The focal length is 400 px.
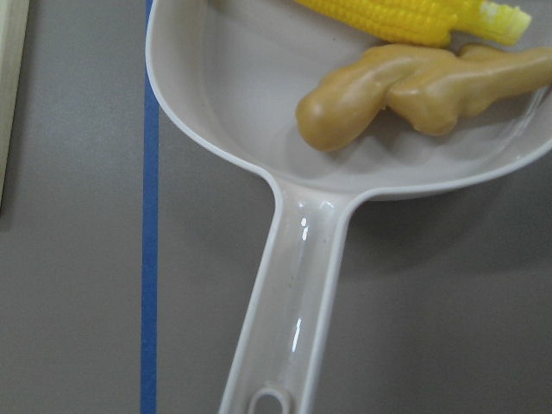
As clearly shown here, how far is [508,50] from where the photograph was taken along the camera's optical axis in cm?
21.6

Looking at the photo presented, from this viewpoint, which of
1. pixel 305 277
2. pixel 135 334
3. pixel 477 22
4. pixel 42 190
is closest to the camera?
pixel 305 277

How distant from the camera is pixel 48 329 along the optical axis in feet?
0.811

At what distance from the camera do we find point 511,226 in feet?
0.682

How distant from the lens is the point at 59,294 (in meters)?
0.250

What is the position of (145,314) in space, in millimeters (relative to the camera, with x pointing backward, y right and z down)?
(-237, -78, 62)

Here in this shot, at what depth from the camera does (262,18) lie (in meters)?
0.248

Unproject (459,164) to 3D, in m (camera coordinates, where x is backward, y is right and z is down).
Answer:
(-0.213, 0.097, -0.024)

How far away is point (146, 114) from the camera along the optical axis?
259 mm

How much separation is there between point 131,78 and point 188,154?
0.069 metres

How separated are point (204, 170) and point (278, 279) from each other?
105 millimetres

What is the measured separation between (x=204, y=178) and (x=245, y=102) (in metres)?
0.052

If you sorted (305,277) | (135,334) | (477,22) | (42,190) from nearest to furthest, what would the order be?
(305,277) < (477,22) < (135,334) < (42,190)

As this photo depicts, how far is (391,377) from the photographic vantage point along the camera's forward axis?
0.207 metres

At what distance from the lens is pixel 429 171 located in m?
0.216

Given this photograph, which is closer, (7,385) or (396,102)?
(396,102)

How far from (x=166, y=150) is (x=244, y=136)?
53mm

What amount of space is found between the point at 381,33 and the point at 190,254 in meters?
0.163

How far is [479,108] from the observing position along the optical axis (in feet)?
0.656

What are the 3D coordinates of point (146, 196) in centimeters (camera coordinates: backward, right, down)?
(-25.0, -8.1, -0.8)

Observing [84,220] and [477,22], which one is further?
[84,220]

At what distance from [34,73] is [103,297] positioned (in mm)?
166
